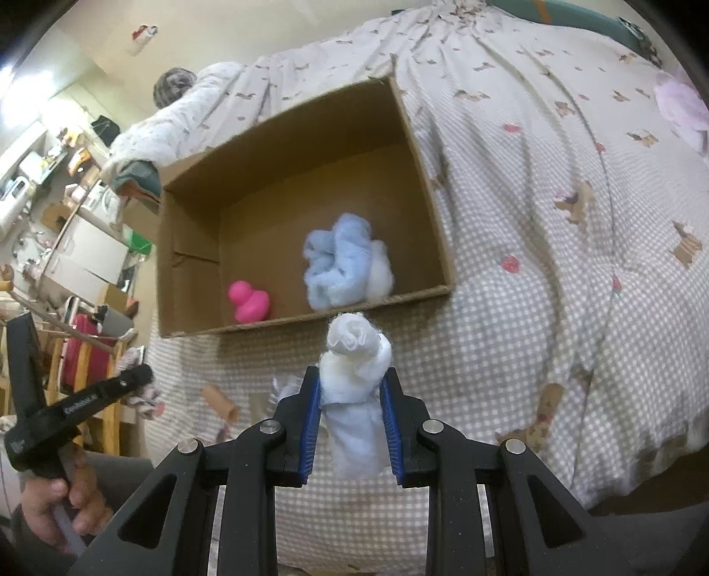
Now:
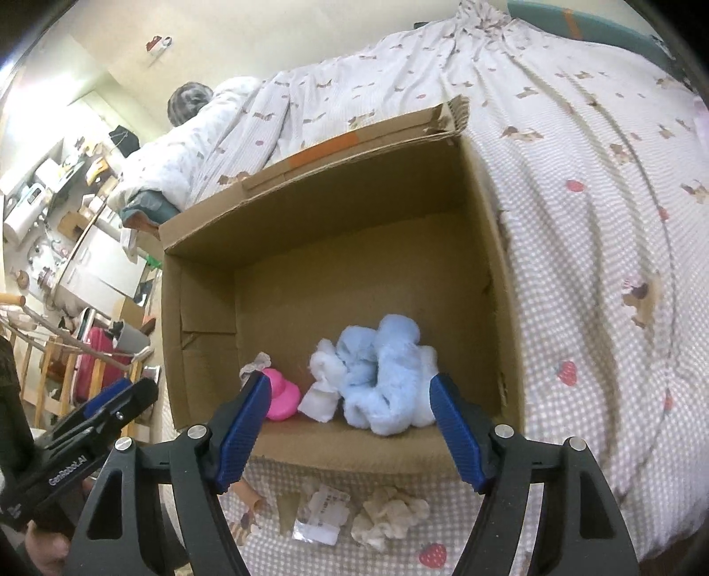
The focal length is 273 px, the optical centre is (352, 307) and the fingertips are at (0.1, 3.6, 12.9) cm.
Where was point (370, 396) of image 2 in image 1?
[329, 273]
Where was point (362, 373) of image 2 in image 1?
[323, 263]
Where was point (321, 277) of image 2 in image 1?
[292, 203]
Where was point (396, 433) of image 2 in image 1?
[352, 303]
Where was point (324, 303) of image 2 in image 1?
[294, 222]
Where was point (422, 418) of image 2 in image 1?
[374, 293]
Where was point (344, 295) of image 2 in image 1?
[310, 214]
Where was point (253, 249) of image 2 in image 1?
[236, 185]
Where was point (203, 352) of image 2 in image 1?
[190, 272]
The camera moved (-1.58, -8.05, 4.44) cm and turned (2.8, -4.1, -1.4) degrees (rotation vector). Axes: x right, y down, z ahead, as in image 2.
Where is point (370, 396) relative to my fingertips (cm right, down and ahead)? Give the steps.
Same point in image 1: (329, 273)
Lens distortion: small
With the camera's turn undone = (329, 273) rotated by (-2.8, 4.1, 1.4) degrees = (349, 286)
Disparity in y = 286 - 396 = -110 px
Pixels from centre = 286 - 307 = -21 px
Depth = (focal length * move down - pixels from centre * move ahead) / disparity = (273 * (-8.05) - (-21) * 4.44) / (-110) = (-2197.65 - (-93.24)) / (-110) = -2104.41 / (-110) = 19.1 cm
Right of the camera: about 1.3 cm
Down from the camera: about 6.5 cm
Offset = (right, down, depth) - fingertips = (1.3, 6.5, 19.1) - (0.1, 3.6, 12.9) = (1.2, 2.9, 6.2) cm
If I closed now, would that point be between the fingertips? no
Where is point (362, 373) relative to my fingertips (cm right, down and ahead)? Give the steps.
Same point in image 1: (323, 263)
Lens distortion: small
With the camera's turn undone = (323, 263) rotated by (-2.8, 4.1, 1.4) degrees = (344, 276)
Disparity in y = 276 - 373 = -97 px
Pixels from centre = 276 - 307 = -31 px
Depth = (focal length * move down - pixels from centre * move ahead) / disparity = (273 * (-8.05) - (-31) * 4.44) / (-97) = (-2197.65 - (-137.64)) / (-97) = -2060.01 / (-97) = 21.2 cm
Right of the camera: about 0.8 cm
Down from the camera: about 5.3 cm
Offset = (right, down, depth) - fingertips = (0.8, 5.3, 21.2) - (0.1, 3.6, 12.9) = (0.7, 1.7, 8.3) cm
If I closed now, would that point be between the fingertips? no
